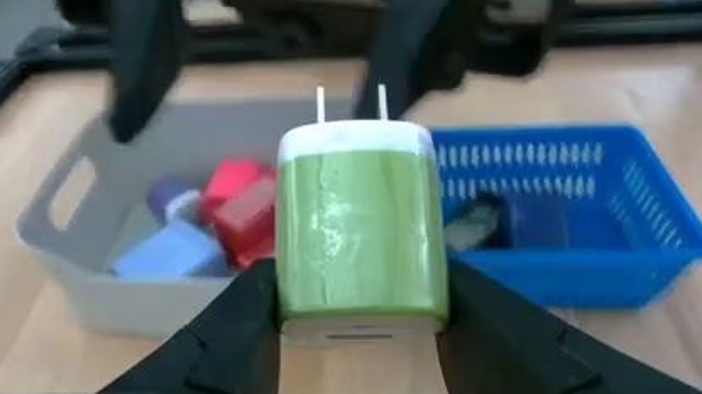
**Question:** For point 501,220 and point 657,39, which is farther from the camera?
**Answer:** Point 657,39 is the more distant one.

**Question:** Could you estimate how far point 176,110 is from the camera? A rough figure will do.
**Answer:** 360 millimeters.

**Question:** How far is point 176,110 located from point 501,220? A rough figure will do.
**Answer:** Roughly 226 millimeters.

**Question:** From the viewpoint of this shot, is point 493,93 under 1000 millimeters away?
**Answer:** yes

**Question:** I'm trying to tell which is farther from the camera, point 14,344 or point 105,75.
**Answer:** Point 105,75 is the more distant one.

**Question:** How far is it from point 237,141 over to point 105,75? A rough figure will do.
**Answer:** Best guess: 279 millimeters.

